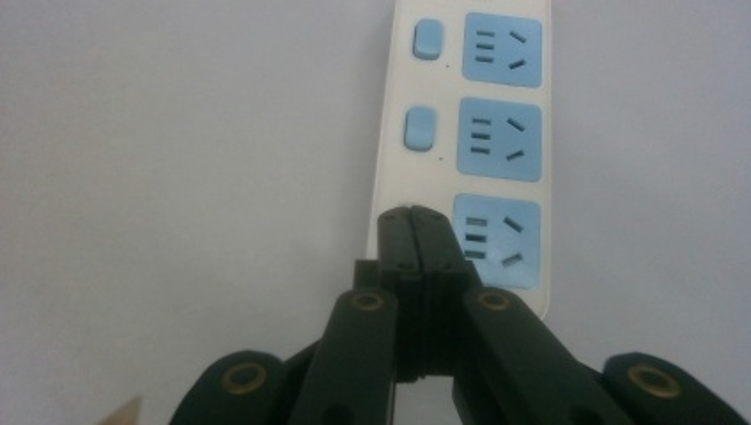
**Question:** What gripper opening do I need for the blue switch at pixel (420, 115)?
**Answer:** 0.011 metres.

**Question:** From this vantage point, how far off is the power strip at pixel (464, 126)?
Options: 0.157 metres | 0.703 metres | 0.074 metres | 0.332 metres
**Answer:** 0.157 metres

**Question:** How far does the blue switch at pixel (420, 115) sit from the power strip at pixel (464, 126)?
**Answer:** 0.019 metres.

